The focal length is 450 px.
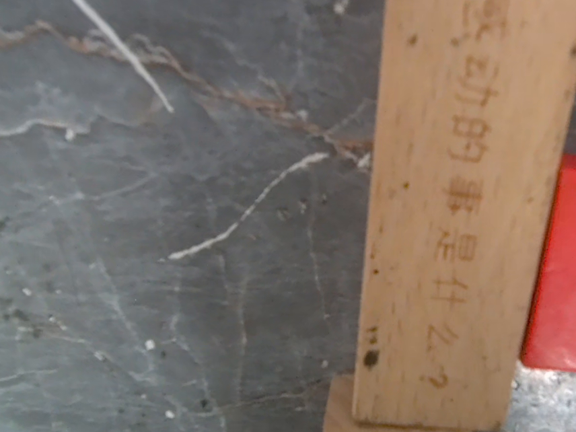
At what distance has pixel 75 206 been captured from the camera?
8.7cm

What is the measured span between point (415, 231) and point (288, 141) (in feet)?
0.09

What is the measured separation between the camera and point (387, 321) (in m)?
0.06

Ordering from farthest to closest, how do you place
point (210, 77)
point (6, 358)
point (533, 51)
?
1. point (6, 358)
2. point (210, 77)
3. point (533, 51)

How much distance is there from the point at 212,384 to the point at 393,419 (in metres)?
0.04

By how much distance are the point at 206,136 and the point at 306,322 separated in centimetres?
3.4

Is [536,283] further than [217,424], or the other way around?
[217,424]

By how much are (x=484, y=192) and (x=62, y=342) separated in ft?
0.26

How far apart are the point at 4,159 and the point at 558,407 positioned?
105 millimetres

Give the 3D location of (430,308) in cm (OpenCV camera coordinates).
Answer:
(2.1, 1.2, 6.2)

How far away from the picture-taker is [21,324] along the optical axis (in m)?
0.10

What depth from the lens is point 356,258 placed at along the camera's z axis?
0.255 feet

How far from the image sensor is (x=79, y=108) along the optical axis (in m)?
0.08

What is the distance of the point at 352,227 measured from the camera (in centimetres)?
7.6

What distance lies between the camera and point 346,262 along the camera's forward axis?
0.08 m

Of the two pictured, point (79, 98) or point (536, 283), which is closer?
point (536, 283)

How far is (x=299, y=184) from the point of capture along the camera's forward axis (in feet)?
0.25

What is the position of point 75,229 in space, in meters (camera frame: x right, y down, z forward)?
(-0.034, 0.003, 0.088)

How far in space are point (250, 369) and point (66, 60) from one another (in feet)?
0.18

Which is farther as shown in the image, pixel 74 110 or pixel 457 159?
pixel 74 110

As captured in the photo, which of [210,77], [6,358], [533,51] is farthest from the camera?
[6,358]

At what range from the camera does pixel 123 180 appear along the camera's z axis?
0.08 m

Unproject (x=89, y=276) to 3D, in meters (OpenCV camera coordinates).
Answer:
(-0.033, 0.010, 0.090)
